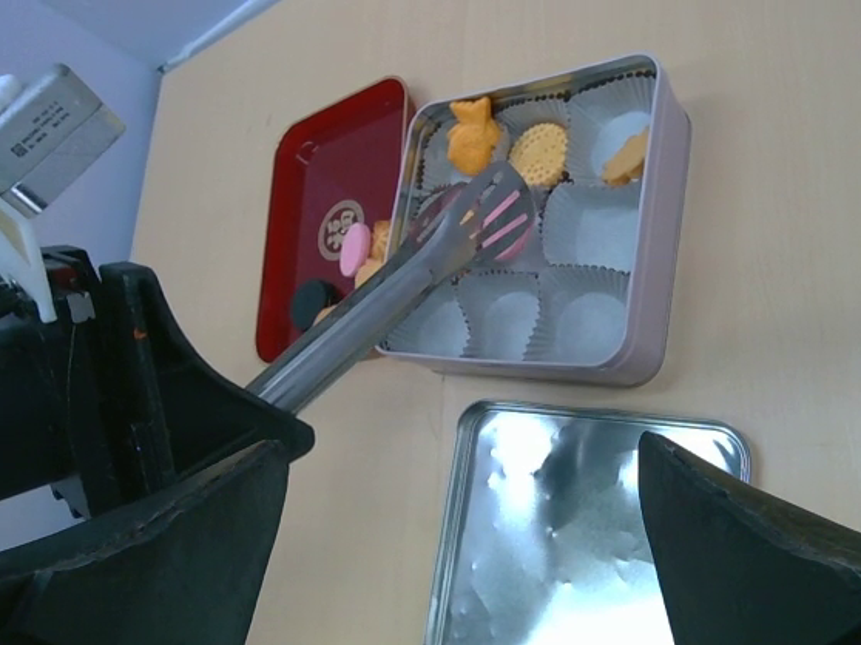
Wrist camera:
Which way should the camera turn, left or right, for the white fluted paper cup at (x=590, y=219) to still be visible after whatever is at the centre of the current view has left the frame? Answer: right
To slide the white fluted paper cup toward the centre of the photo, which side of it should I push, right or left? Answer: right
